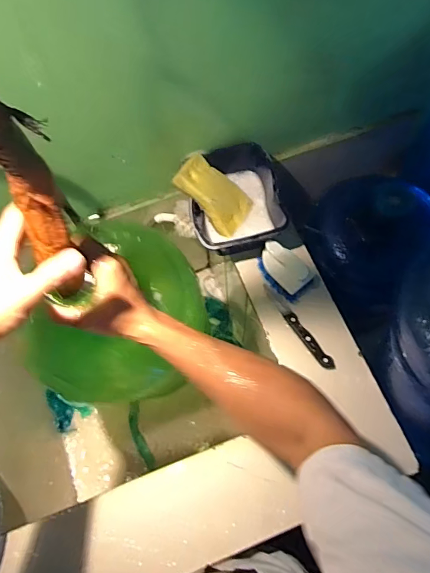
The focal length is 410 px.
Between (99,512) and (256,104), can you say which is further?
(256,104)

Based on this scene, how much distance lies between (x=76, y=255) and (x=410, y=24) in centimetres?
70.5

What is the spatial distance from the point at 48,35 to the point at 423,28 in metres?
0.62

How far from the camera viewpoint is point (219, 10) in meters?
0.57

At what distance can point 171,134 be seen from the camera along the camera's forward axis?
29.03 inches

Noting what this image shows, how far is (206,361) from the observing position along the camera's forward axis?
439 millimetres

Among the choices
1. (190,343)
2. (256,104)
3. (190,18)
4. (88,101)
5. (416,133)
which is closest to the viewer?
(190,343)

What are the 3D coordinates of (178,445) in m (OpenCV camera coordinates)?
(-0.089, 0.386, 1.014)

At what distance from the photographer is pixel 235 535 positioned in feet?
2.00

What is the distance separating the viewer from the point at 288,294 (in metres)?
0.73

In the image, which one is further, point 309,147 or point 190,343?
point 309,147

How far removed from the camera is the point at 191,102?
0.69 m

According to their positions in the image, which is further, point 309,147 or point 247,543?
point 309,147

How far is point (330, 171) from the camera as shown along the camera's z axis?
0.94m

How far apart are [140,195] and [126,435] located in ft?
1.93

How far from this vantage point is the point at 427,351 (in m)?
0.49

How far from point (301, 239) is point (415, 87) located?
374 mm

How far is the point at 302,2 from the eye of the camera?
0.60m

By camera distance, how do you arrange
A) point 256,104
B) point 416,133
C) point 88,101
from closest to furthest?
point 88,101 → point 256,104 → point 416,133

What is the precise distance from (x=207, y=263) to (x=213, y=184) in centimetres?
43.3

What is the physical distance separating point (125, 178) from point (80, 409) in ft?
1.94

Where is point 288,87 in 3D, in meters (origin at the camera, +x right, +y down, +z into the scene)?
(0.132, -0.356, 0.735)

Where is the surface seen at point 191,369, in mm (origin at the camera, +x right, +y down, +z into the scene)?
(-24, 88, 440)
